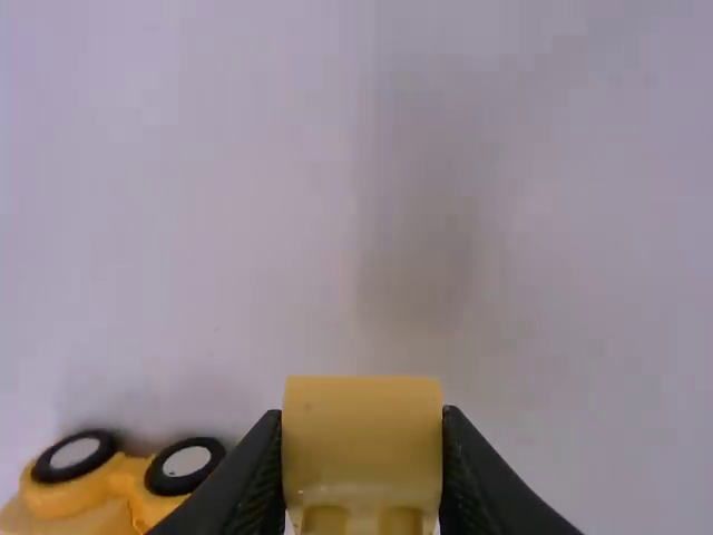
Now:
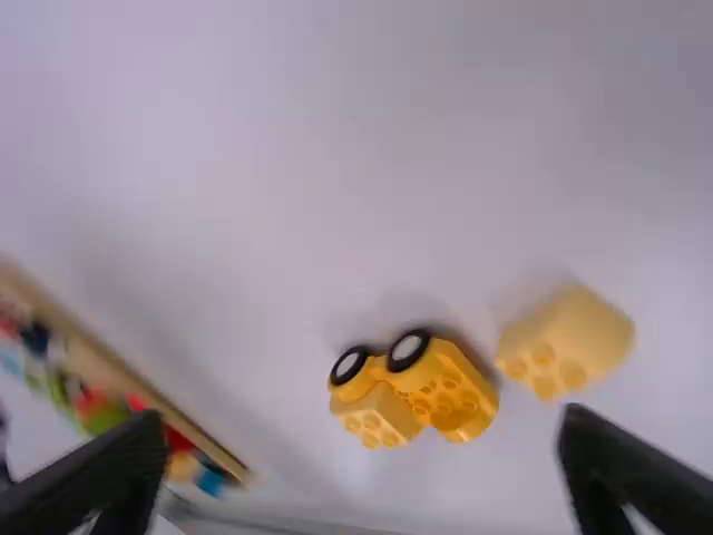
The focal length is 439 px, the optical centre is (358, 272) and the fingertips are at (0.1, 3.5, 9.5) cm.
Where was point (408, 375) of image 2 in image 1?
[168, 504]
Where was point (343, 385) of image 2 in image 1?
[52, 486]
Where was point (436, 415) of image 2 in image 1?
out of view
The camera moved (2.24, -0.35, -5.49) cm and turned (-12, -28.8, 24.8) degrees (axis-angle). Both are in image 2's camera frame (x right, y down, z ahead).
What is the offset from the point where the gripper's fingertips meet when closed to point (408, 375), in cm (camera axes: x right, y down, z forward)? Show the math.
Match in image 1: (168, 504)
Lens distortion: small
Corrected for the turn = (168, 504) rotated by (12, 28.8, -24.8) degrees = (481, 398)
Parallax in x = 481 - 408 = 73 px
Pixels from centre = 481 - 358 = 123 px
Depth = (focal length · move right - pixels from centre · move ahead) / parallax = (439 · 2.24 - 123 · (-5.49)) / 73 = (983.36 - (-675.27)) / 73 = 1658.63 / 73 = 22.7 cm
Right of the camera = (x - centre x) · depth / focal length = (408 - 358) · 22.7 / 439 = 2.6 cm
Down from the camera = (y - centre y) · depth / focal length = (375 - 272) · 22.7 / 439 = 5.3 cm
From the fingertips = (right, down, depth) - fingertips = (2.6, 5.3, 22.7) - (0.1, 3.5, 9.5) = (2.5, 1.8, 13.2) cm
If I closed now, would that point be between the fingertips? no
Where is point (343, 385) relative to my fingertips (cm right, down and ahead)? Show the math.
Match in image 1: (52, 486)
Lens distortion: small
Corrected for the turn = (52, 486) rotated by (12, 28.8, -24.8) degrees = (389, 405)
Parallax in x = 389 - 343 = 46 px
Pixels from centre = 389 - 358 = 31 px
Depth = (focal length · move right - pixels from centre · move ahead) / parallax = (439 · 2.24 - 31 · (-5.49)) / 46 = (983.36 - (-170.19)) / 46 = 1153.55 / 46 = 25.1 cm
Right of the camera = (x - centre x) · depth / focal length = (343 - 358) · 25.1 / 439 = -0.9 cm
Down from the camera = (y - centre y) · depth / focal length = (385 - 272) · 25.1 / 439 = 6.5 cm
From the fingertips = (right, down, depth) - fingertips = (-0.9, 6.5, 25.1) - (0.1, 3.5, 9.5) = (-1.0, 3.0, 15.6) cm
If I closed now, would that point be between the fingertips? no
